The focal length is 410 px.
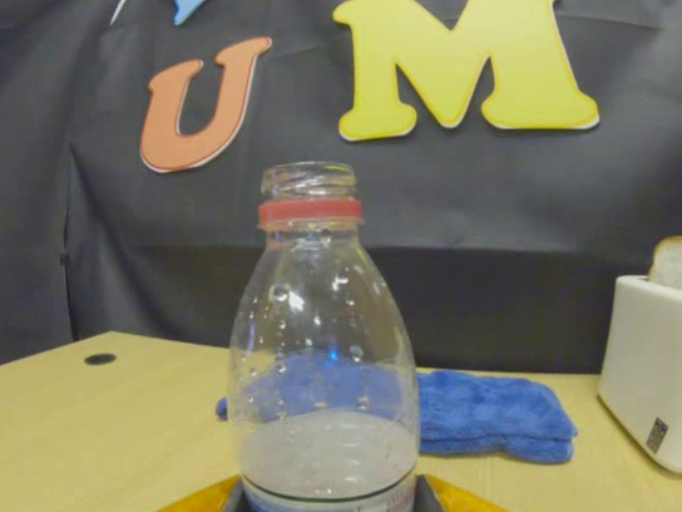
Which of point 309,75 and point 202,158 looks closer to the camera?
point 309,75

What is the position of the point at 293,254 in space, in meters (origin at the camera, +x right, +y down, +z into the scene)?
(-0.013, -0.001, 0.114)

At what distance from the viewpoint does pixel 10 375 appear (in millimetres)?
476

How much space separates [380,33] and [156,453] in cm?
71.8

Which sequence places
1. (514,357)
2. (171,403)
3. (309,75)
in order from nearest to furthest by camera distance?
1. (171,403)
2. (514,357)
3. (309,75)

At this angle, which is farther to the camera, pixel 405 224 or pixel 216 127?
pixel 216 127

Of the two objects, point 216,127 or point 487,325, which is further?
point 216,127

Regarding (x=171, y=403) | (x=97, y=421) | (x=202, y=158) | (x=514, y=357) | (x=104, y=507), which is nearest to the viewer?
(x=104, y=507)

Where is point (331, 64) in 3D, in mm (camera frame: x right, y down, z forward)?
(-15, -368, 609)

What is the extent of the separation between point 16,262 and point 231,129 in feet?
2.472

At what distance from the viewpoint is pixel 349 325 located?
0.351ft

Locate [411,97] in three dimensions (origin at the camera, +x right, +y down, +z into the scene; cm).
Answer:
(10.3, -26.8, 54.5)

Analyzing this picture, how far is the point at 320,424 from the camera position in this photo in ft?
0.325

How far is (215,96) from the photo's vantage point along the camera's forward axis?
2.371ft

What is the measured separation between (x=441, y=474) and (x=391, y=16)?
71.8 cm

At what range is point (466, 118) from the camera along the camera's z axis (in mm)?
507

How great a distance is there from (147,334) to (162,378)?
34.2 cm

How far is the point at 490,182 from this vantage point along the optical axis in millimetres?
494

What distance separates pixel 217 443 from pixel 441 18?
2.355 ft

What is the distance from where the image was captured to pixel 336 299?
109 millimetres

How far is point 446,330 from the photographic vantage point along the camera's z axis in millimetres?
537

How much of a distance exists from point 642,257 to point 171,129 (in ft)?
2.874

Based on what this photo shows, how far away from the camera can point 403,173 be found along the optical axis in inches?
21.61
